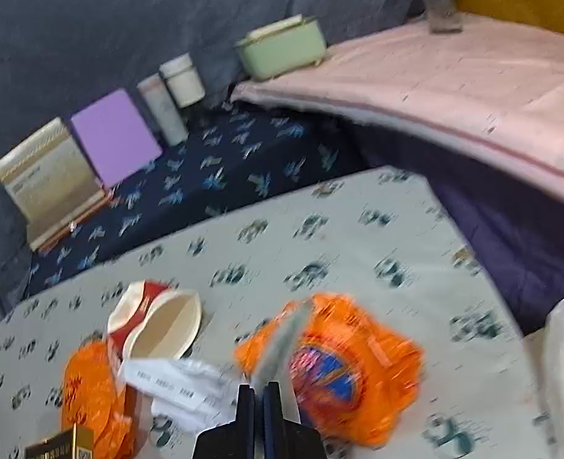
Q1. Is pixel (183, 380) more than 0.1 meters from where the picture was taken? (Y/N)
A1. Y

